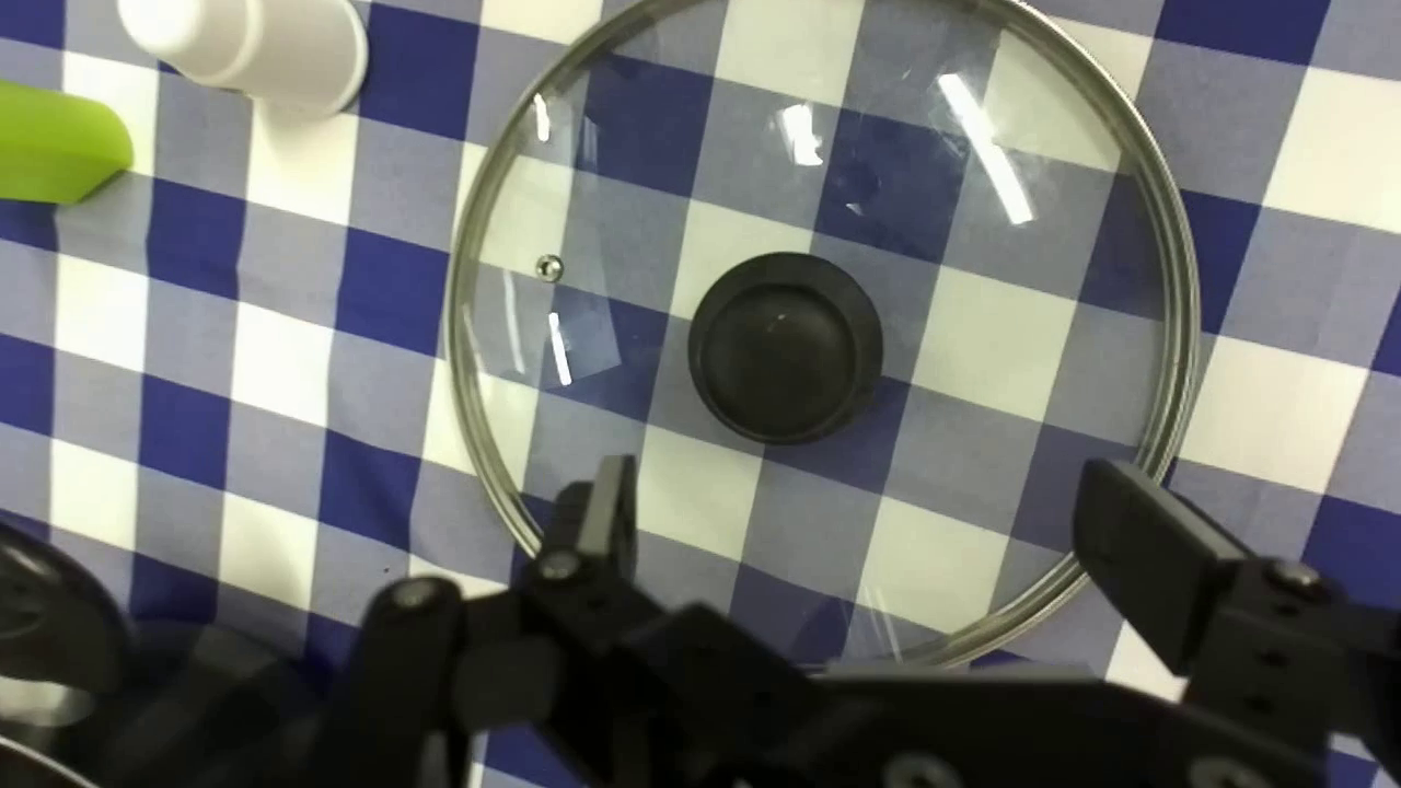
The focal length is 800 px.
**Does the black knob at (x=785, y=329) stretch wider than 10cm?**
No

**Estimate how far from the lens the black knob at (x=785, y=329) is. Report lengths in centimetres. Round it.**
22cm

**Kindly provide the distance between the black knob at (x=785, y=329) and the lid at (x=824, y=286). Report lengths in centimetres. Round it.**
2cm

